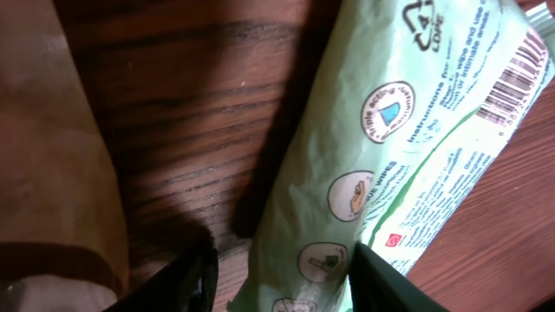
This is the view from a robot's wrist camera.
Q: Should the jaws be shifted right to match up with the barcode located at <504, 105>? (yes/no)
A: yes
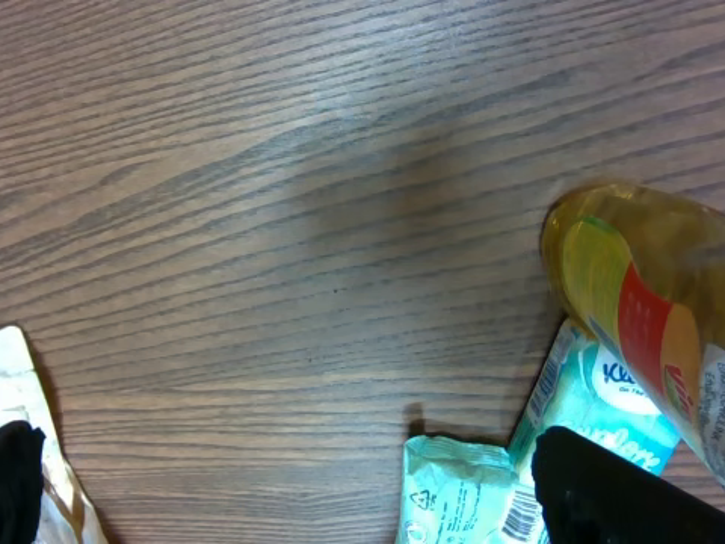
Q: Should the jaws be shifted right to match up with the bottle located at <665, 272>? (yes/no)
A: yes
